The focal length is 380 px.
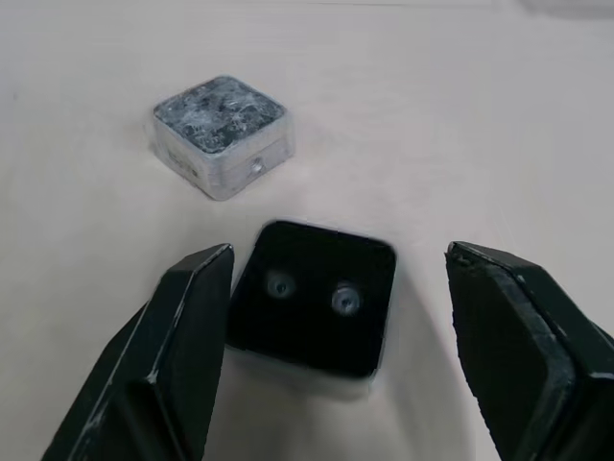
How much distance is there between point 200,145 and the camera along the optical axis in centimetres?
14.3

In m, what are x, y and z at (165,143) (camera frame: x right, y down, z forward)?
(-0.056, -0.035, 0.154)

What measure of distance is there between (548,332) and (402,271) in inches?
2.53

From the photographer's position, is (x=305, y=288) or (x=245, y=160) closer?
(x=305, y=288)

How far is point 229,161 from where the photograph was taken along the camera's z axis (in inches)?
5.71

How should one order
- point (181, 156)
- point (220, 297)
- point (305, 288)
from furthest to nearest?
point (181, 156), point (305, 288), point (220, 297)

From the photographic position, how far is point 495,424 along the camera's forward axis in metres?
0.070

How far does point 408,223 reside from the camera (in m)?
0.142

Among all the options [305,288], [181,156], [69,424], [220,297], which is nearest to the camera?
[69,424]

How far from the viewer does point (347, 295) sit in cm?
11.2

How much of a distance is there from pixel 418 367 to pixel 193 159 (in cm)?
10.6

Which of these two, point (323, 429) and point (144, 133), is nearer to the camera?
point (323, 429)

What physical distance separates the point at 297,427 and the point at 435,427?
36 mm

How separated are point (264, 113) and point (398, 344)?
10.3 centimetres

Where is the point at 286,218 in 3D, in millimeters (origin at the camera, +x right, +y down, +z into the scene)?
(-6, -4, 142)

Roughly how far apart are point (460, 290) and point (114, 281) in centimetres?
10.4

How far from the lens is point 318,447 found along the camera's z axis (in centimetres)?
9.5

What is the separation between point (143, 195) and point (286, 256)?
67 millimetres

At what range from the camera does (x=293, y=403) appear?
0.100 meters

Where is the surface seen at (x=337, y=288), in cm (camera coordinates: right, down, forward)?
(1.0, 1.8, 11.4)

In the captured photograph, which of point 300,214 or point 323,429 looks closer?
point 323,429

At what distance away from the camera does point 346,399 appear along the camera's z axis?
0.101 metres

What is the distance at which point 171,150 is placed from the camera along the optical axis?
0.153 metres
